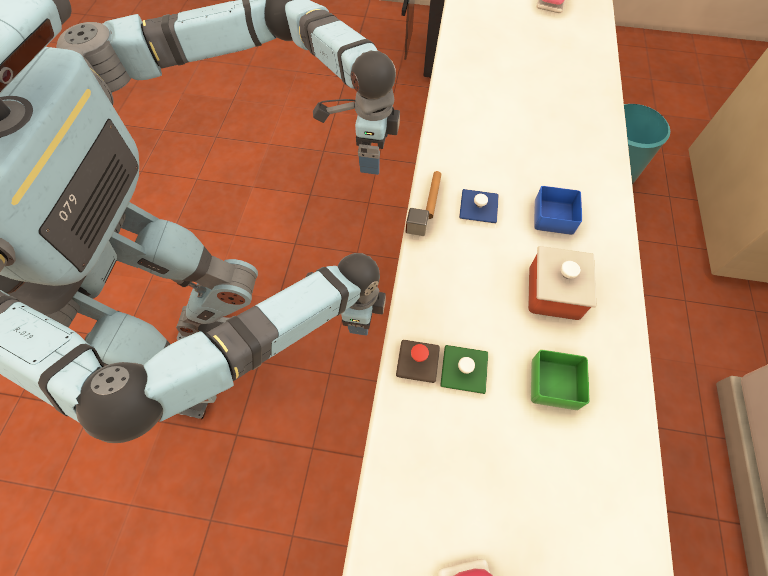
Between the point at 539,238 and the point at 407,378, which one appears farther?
the point at 539,238

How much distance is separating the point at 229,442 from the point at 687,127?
9.360 ft

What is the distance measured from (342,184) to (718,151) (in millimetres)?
1795

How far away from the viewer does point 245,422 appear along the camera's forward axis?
6.094 ft

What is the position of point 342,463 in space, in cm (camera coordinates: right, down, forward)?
(-15.7, 66.3, 178.8)

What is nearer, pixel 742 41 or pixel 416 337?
pixel 416 337

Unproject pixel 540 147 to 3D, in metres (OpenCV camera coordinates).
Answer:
(0.435, -0.390, 1.316)

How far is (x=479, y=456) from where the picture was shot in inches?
36.46

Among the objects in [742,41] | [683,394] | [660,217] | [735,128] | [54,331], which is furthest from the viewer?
[742,41]

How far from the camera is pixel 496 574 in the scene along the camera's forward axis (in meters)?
0.833

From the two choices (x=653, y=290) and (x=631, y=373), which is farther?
(x=653, y=290)

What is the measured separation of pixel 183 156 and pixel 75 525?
175.0 cm

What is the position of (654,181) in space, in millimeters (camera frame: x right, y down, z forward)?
(1403, -553, 2457)

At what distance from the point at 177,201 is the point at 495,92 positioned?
65.82 inches

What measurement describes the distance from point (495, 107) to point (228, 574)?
68.85 inches

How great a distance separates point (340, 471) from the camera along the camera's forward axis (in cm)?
177.5

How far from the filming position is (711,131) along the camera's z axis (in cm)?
230.0

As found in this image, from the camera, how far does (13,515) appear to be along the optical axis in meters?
1.696

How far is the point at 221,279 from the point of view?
1531mm

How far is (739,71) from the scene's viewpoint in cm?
287.3

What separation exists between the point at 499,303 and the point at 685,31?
307.2 cm

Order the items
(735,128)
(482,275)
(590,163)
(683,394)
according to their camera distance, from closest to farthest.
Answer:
(482,275), (590,163), (683,394), (735,128)

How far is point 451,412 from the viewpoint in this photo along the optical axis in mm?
966
